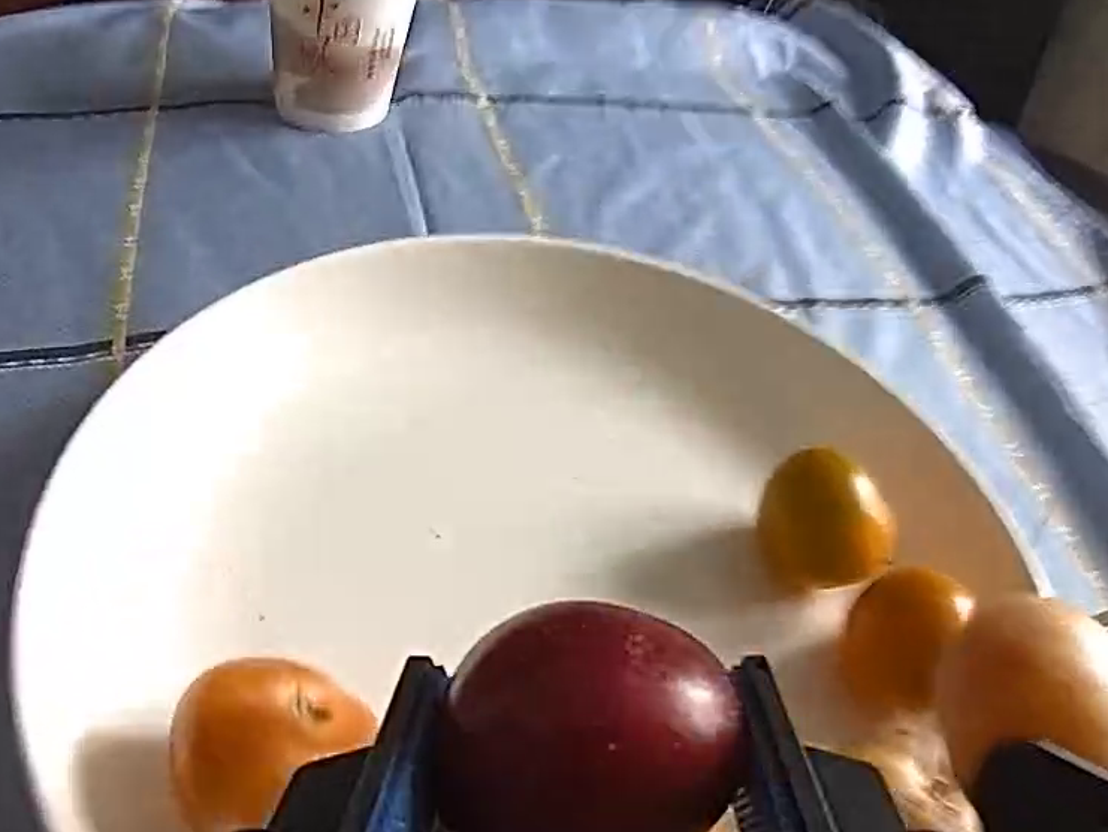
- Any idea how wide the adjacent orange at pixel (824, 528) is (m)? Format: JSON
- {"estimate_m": 0.035}
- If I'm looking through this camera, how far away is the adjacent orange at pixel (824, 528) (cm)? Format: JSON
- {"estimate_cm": 23.0}
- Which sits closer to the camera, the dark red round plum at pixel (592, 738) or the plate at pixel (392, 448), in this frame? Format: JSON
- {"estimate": "dark red round plum"}
